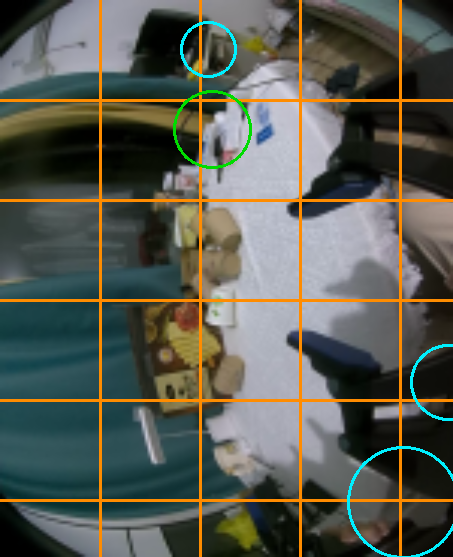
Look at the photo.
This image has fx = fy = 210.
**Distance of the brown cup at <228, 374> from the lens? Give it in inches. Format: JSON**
{"answer_in": 18.6}

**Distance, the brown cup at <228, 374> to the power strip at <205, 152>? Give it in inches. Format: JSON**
{"answer_in": 23.5}

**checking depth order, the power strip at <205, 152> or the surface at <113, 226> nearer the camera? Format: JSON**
{"answer": "power strip at <205, 152>"}

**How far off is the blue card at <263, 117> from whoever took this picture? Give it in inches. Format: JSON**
{"answer_in": 13.5}

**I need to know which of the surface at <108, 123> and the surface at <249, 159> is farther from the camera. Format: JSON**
{"answer": "surface at <108, 123>"}

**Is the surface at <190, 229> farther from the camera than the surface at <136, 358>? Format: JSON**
{"answer": true}

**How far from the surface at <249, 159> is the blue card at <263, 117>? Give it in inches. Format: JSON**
{"answer_in": 4.0}

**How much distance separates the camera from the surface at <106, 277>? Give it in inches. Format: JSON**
{"answer_in": 21.6}

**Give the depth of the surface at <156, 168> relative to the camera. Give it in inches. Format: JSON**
{"answer_in": 42.9}

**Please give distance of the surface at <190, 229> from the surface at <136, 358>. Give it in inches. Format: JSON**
{"answer_in": 15.3}

